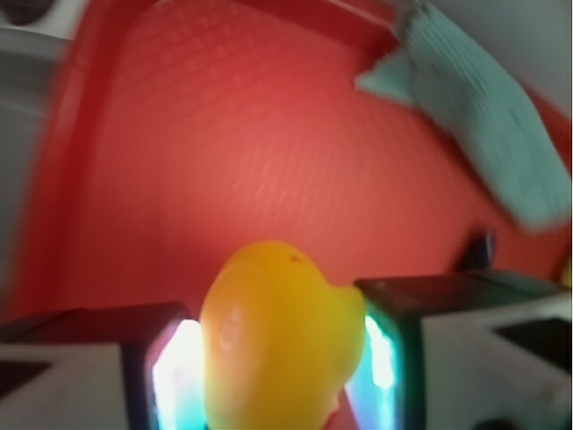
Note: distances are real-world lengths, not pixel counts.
**Question:** Tell me how far it is between the point at (x=466, y=81) and the point at (x=311, y=193).
**Answer:** Approx. 8.8 centimetres

**Question:** Not the pixel distance, the real one: how far is the point at (x=459, y=249) from the point at (x=397, y=212)?
**Answer:** Approx. 4.6 centimetres

**Question:** What's the spatial distance between the point at (x=432, y=55) and the point at (x=218, y=195)?
**Answer:** Approx. 11.7 centimetres

**Question:** The point at (x=459, y=249) and the point at (x=98, y=74): which one is nearer to the camera?
**Answer:** The point at (x=98, y=74)

